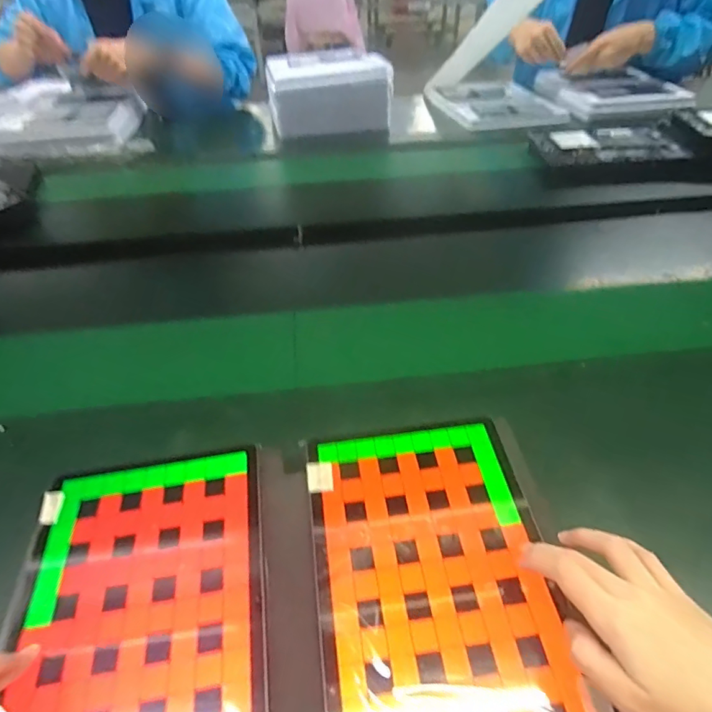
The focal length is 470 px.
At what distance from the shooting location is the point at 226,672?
0.966 ft

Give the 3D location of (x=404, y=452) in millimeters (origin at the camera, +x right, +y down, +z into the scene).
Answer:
(41, 81, 400)

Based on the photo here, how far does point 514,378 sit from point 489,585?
0.744ft

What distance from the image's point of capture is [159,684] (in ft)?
0.954

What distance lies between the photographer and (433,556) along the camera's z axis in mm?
342

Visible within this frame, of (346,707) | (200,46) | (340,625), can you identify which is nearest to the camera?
(346,707)

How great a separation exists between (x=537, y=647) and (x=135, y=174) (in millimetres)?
1028

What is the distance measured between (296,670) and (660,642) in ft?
0.677

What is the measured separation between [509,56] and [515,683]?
4.727 ft

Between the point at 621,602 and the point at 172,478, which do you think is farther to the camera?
the point at 172,478

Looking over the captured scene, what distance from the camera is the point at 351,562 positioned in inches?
13.42

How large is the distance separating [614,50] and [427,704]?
1.196 metres

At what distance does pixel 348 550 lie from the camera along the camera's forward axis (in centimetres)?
34.7

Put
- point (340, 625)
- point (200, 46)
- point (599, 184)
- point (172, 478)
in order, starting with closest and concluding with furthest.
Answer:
point (340, 625) → point (172, 478) → point (599, 184) → point (200, 46)

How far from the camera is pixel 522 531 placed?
35.0 cm

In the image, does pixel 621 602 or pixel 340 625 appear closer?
pixel 621 602

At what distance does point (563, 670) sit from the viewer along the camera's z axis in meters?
0.292

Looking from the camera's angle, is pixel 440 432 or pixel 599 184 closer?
pixel 440 432

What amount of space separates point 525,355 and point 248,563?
1.265 feet

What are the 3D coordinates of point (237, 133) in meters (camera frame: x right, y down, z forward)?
(-0.320, -0.601, 1.284)

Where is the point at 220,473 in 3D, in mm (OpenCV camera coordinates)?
(-111, 96, 388)

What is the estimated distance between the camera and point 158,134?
1185 mm

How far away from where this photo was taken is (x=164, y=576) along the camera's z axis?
1.098ft
